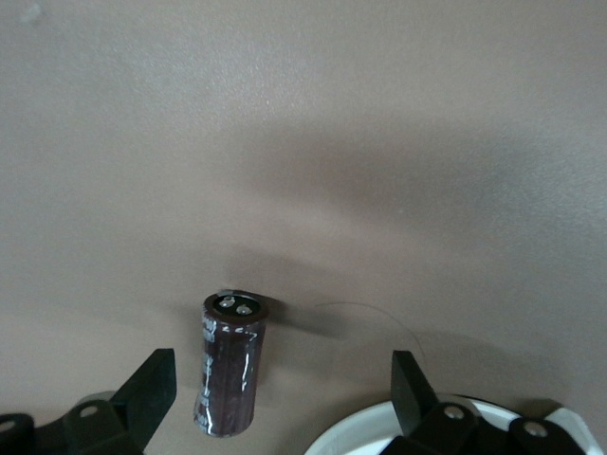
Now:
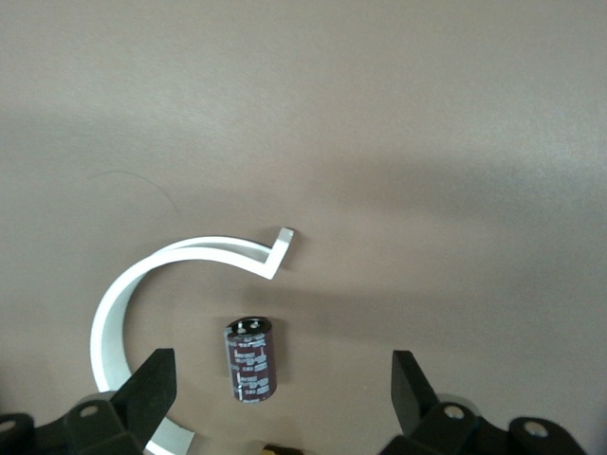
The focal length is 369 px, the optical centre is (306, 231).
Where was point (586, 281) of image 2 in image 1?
out of view
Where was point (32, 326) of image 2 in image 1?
out of view
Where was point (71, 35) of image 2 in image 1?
[354, 128]
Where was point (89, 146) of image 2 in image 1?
[334, 269]
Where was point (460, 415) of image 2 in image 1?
on the gripper
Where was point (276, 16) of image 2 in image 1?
out of view
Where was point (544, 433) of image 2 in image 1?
on the gripper
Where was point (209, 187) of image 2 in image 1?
[479, 343]
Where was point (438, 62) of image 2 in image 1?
out of view
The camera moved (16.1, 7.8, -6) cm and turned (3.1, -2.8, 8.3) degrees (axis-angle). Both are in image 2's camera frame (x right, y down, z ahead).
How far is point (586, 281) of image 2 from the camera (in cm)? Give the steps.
In image 1: out of view, so can't triangulate
Depth ~ 22.5 cm
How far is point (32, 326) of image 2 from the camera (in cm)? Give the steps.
In image 1: out of view, so can't triangulate
Depth ~ 26.3 cm
